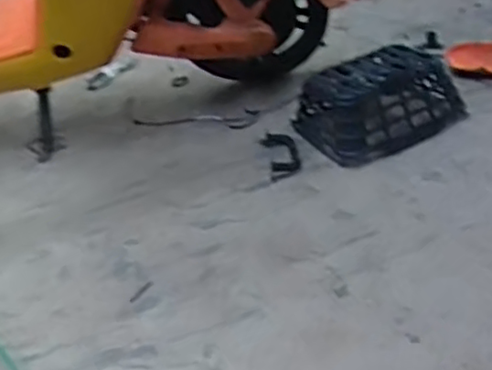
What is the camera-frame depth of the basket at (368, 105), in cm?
149.7
